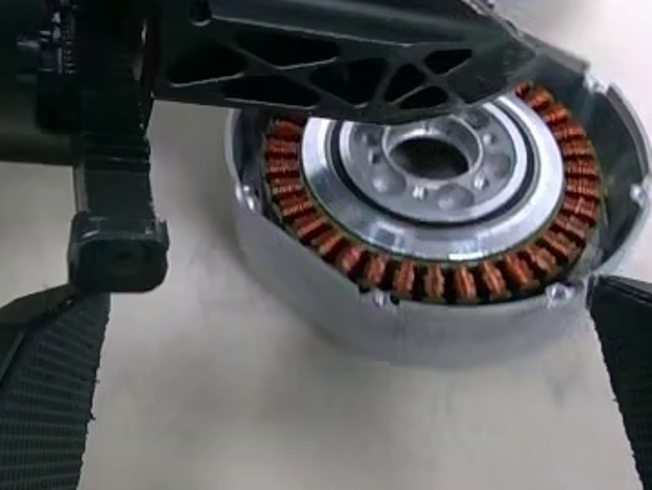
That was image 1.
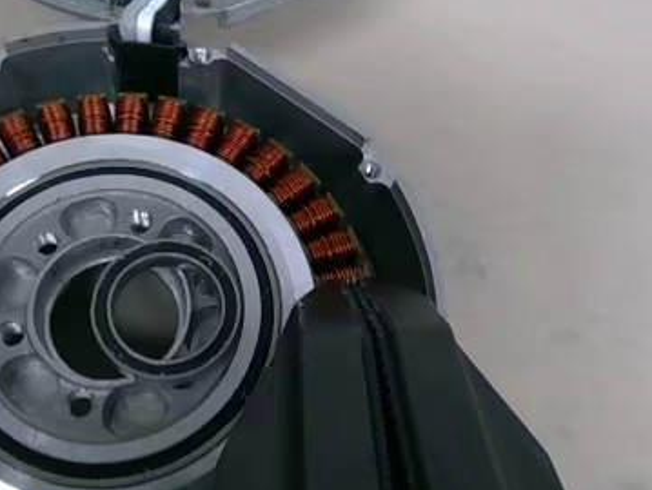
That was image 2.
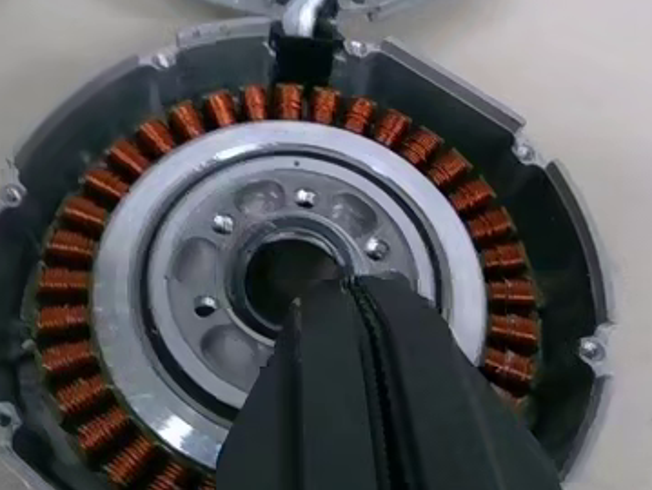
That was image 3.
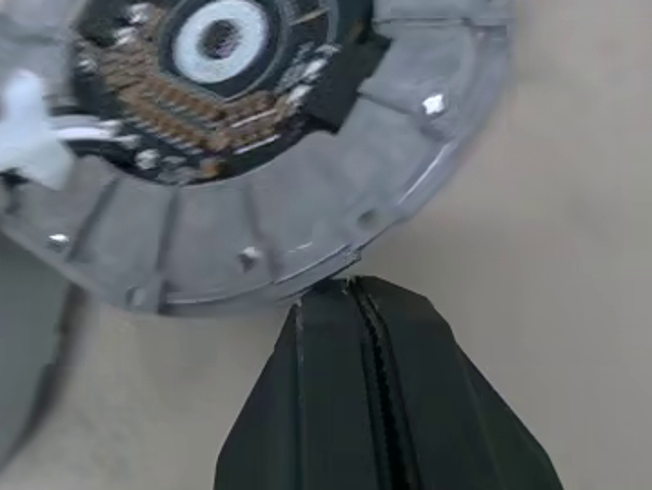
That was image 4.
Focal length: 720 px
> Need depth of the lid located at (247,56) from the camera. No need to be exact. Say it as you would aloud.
eleven centimetres
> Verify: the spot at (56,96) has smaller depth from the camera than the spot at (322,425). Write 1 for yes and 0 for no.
0
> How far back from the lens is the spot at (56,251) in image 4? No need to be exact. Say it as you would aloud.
eleven centimetres
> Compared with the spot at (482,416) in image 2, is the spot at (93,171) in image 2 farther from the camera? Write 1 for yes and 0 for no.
1
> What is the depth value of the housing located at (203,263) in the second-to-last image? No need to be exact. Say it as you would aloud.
eleven centimetres
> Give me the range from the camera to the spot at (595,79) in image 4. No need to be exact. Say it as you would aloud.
eleven centimetres
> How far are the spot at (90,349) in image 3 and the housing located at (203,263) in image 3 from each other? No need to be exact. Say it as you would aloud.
two centimetres
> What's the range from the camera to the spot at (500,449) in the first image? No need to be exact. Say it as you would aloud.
fifteen centimetres
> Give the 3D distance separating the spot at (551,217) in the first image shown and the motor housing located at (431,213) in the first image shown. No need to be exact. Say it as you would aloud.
three centimetres
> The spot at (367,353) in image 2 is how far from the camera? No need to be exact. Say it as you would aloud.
seven centimetres
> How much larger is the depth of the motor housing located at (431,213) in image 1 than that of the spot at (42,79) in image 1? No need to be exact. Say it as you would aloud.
six centimetres
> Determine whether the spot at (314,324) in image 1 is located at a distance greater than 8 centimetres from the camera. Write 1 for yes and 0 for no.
1
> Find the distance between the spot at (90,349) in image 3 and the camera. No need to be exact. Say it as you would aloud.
ten centimetres
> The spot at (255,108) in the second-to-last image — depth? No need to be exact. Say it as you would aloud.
thirteen centimetres
